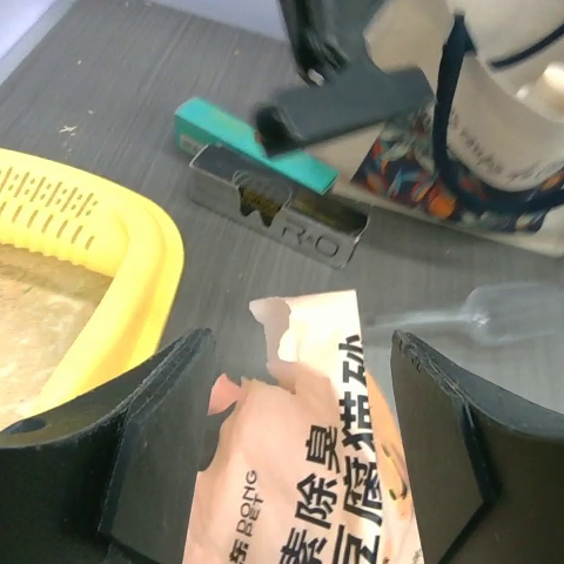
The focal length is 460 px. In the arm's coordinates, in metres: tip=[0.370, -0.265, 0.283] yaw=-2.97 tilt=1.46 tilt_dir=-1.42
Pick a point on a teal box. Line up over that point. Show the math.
Teal box: at (202, 123)
Spot straight below the gripper: (263, 444)
Offset right in the image ≈ -0.077 m
Offset up in the image ≈ 0.350 m
Image right, in the arm's axes = (cos(yaw), sin(yaw)) = (cos(-2.97), sin(-2.97)) = (-0.985, -0.171)
Image up, in the arm's axes = (-sin(yaw), cos(yaw)) = (0.171, -0.985)
Move = offset right × image right + offset up × image up = -0.077 × (-0.985, -0.171) + 0.350 × (0.171, -0.985) = (0.136, -0.332) m
New position = tip + move = (0.370, -0.265) + (0.136, -0.332) = (0.506, -0.597) m
Distance to move = √(0.136² + (-0.332)²) = 0.359 m
Lined up already (within 0.02 m)? 0.359 ≥ 0.02, so no
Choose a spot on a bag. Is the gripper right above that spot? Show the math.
Bag: at (497, 167)
Spot straight below the gripper: (263, 444)
Offset right in the image ≈ 0.186 m
Offset up in the image ≈ 0.233 m
Image right, in the arm's axes = (cos(yaw), sin(yaw)) = (cos(-2.97), sin(-2.97)) = (-0.985, -0.171)
Image up, in the arm's axes = (-sin(yaw), cos(yaw)) = (0.171, -0.985)
Move = offset right × image right + offset up × image up = 0.186 × (-0.985, -0.171) + 0.233 × (0.171, -0.985) = (-0.143, -0.261) m
New position = tip + move = (0.370, -0.265) + (-0.143, -0.261) = (0.227, -0.526) m
Distance to move = √((-0.143)² + (-0.261)²) = 0.298 m
Lined up (within 0.02 m)? 0.298 ≥ 0.02, so no
